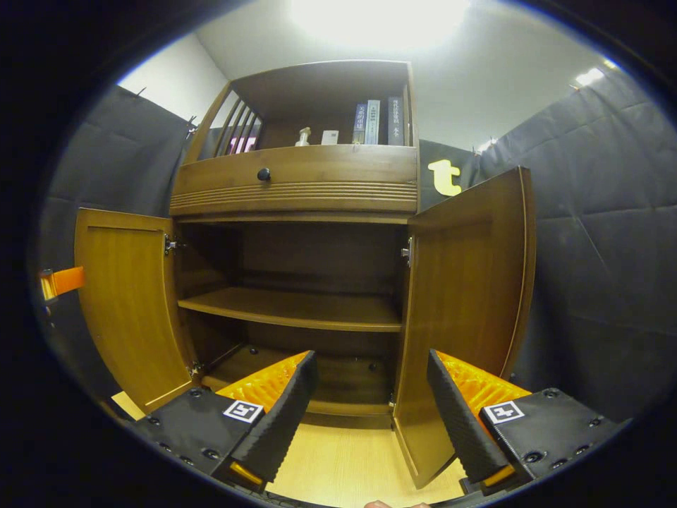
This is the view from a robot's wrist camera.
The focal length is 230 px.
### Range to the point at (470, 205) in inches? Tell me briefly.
Its depth is about 6.7 inches.

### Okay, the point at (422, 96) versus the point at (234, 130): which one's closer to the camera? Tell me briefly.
It's the point at (234, 130).

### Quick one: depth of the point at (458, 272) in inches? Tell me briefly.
It's roughly 7.7 inches from the lens.

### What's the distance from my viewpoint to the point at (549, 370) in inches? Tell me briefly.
Looks like 17.5 inches.

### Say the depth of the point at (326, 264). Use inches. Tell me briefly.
The camera is 30.9 inches from the point at (326, 264).

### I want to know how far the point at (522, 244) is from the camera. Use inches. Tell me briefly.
Looks like 4.0 inches.

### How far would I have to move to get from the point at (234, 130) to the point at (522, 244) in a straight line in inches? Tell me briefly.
Looks like 33.5 inches.

